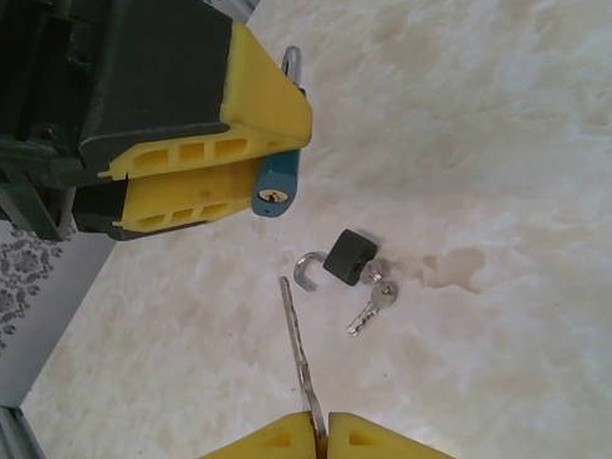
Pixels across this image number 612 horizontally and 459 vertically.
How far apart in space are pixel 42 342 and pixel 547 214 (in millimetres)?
676

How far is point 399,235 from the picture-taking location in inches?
12.43

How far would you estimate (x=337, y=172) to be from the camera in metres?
0.399

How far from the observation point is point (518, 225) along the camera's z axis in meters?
0.260

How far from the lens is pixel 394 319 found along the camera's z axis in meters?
0.283

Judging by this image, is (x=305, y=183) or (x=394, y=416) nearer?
(x=394, y=416)

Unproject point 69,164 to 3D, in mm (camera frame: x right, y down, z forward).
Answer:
(-62, -17, 130)

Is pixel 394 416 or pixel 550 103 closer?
pixel 394 416

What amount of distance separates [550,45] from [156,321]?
40.1 cm

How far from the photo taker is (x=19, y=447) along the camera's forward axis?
21.49 inches

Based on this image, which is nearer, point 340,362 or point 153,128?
point 153,128

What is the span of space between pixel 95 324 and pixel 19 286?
0.167 metres

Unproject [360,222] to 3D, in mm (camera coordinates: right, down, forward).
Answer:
(38, -5, 348)

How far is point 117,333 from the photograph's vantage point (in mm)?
522

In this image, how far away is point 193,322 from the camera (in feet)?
1.407

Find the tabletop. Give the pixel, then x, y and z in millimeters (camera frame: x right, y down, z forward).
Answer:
(562, 141), at (142, -49, 269)

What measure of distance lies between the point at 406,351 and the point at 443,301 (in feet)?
0.112

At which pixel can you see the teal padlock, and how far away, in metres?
[274, 193], 0.172 metres

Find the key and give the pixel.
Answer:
(300, 346)

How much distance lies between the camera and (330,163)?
0.413 meters

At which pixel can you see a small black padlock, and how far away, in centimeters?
(351,253), 31.7 centimeters
